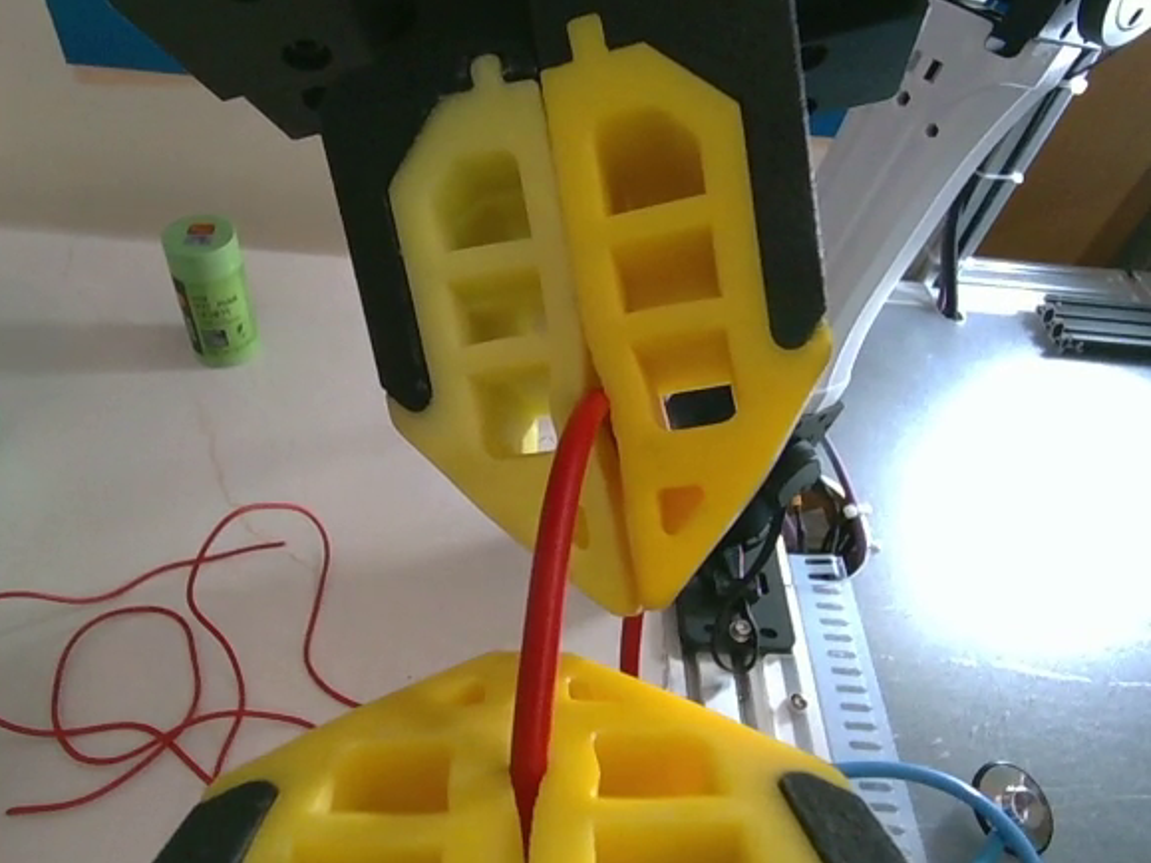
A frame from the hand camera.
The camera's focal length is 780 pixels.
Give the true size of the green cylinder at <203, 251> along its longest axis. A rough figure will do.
11 cm

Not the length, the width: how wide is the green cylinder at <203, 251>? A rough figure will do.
5 cm

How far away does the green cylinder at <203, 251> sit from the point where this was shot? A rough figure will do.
53 cm

